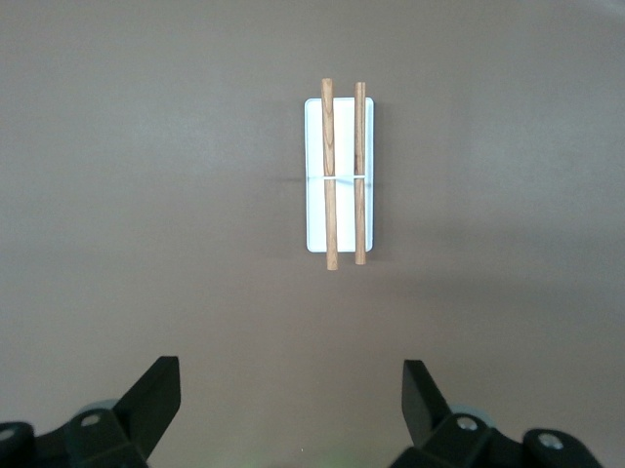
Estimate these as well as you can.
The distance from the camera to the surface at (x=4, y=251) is 63 centimetres.
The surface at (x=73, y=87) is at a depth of 59 centimetres.
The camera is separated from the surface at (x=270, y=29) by 56 centimetres.
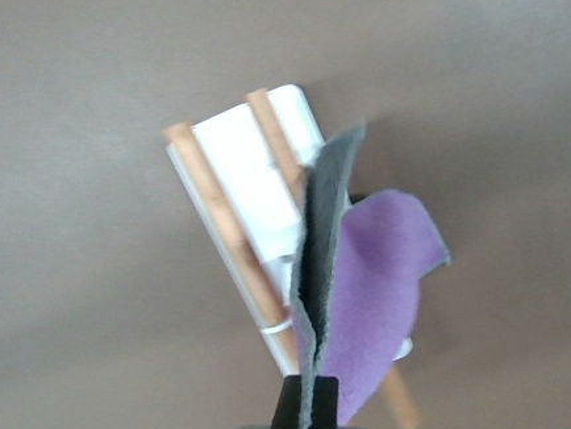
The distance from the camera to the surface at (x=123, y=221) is 39 centimetres.
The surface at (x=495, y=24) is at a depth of 36 centimetres.
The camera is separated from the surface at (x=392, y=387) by 35 centimetres.
